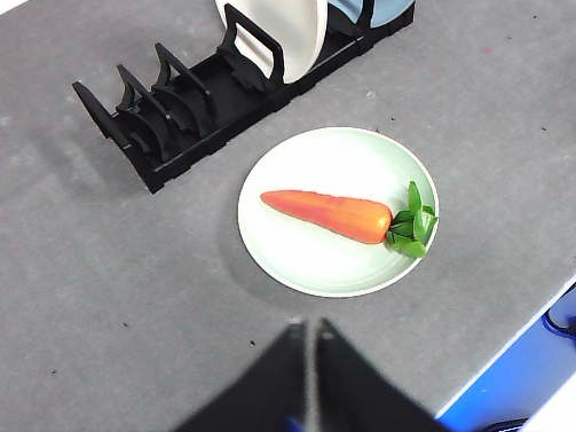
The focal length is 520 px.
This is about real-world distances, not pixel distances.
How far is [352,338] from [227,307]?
0.406ft

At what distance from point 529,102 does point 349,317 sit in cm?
33.3

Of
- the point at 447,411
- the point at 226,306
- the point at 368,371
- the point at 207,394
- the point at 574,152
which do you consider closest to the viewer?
the point at 368,371

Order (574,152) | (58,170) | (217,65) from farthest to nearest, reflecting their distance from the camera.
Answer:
(217,65), (58,170), (574,152)

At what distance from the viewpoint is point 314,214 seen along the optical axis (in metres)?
0.523

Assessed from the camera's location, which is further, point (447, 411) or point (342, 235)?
point (342, 235)

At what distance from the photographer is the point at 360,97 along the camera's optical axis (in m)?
0.624

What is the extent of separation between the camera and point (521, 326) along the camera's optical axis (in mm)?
461

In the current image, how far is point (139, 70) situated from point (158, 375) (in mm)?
400

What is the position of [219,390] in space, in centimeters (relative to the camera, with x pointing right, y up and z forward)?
(-6.1, -15.5, 46.2)

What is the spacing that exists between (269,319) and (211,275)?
0.252 ft

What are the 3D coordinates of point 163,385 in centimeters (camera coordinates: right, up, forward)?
(-11.2, -15.3, 47.0)

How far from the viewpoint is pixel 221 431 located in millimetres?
79

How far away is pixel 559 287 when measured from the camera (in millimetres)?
476

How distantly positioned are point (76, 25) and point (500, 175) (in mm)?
597

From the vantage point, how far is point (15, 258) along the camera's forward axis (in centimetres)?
55.6

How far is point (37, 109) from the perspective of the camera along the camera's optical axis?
2.187 feet

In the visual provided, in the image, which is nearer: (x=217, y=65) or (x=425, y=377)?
(x=425, y=377)

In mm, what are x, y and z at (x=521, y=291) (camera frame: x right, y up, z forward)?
(219, -71, 478)

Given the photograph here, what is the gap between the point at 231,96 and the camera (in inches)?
24.98

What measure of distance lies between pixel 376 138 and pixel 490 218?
149 millimetres

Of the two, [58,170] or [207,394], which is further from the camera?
[58,170]

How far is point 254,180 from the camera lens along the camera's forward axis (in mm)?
563
